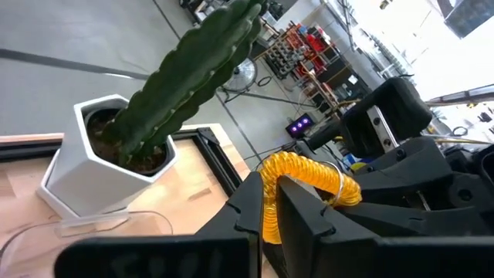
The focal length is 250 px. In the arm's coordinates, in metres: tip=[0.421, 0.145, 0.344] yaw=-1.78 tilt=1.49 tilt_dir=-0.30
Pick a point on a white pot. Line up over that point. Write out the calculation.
White pot: at (88, 188)
Going straight down, the gripper lands at: (272, 185)
Error right in the image ~ -0.050 m
Error up in the image ~ 0.152 m
Image right, in the arm's axes = (cos(yaw), sin(yaw)) = (cos(-1.78), sin(-1.78)) = (-0.208, -0.978)
Image up, in the arm's axes = (-sin(yaw), cos(yaw)) = (0.978, -0.208)
Move = error right * image right + error up * image up = -0.050 * (-0.208, -0.978) + 0.152 * (0.978, -0.208) = (0.159, 0.017) m
New position = tip + move = (0.421, 0.145) + (0.159, 0.017) = (0.580, 0.162) m
Length of the move = sqrt(0.159**2 + 0.017**2) = 0.160 m
Lined up to begin with (within 0.02 m)? 0.160 >= 0.02, so no
